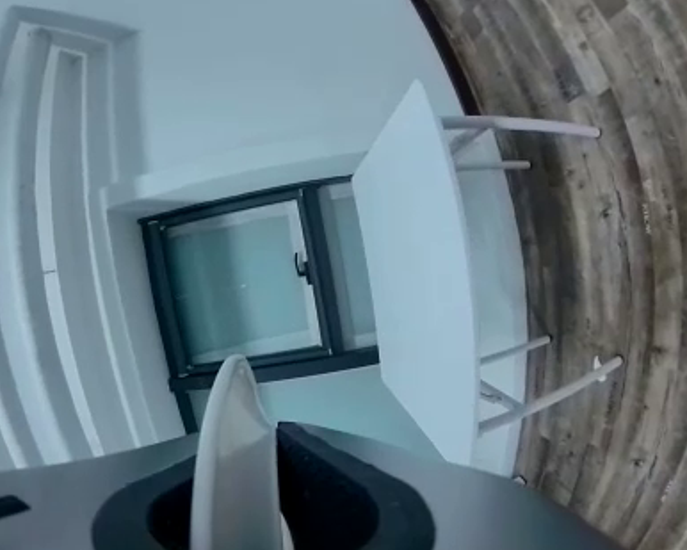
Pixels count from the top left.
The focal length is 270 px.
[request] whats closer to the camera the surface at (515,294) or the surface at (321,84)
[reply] surface at (321,84)
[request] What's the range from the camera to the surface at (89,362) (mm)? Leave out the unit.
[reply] 789
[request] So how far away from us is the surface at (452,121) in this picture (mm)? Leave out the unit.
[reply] 596
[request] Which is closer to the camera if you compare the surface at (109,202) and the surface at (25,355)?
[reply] surface at (25,355)
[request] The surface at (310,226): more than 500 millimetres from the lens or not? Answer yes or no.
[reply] yes
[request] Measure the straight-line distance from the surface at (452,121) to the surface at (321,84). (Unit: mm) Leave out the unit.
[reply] 710
